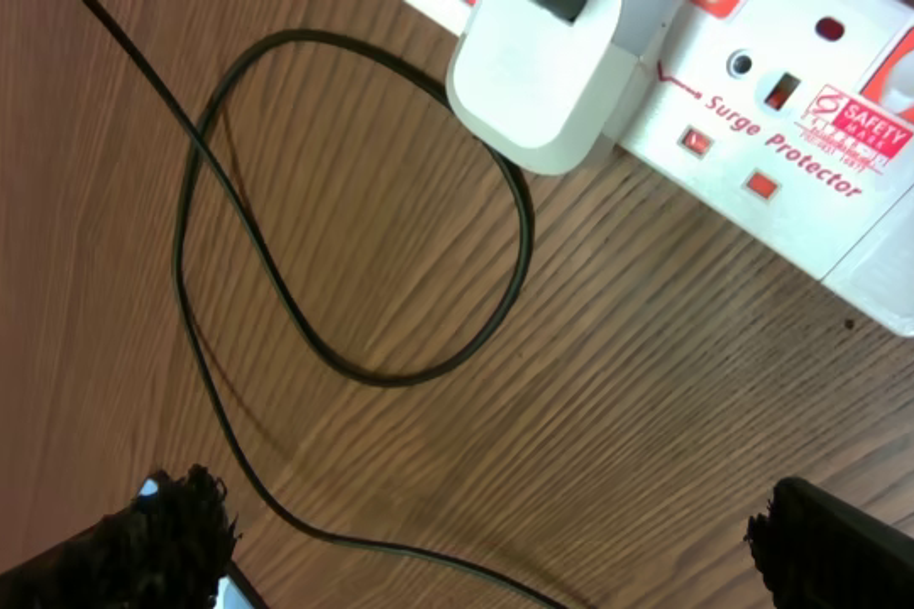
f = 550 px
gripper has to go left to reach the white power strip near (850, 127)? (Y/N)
N.
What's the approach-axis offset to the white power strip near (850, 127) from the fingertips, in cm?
About 7.3 centimetres.
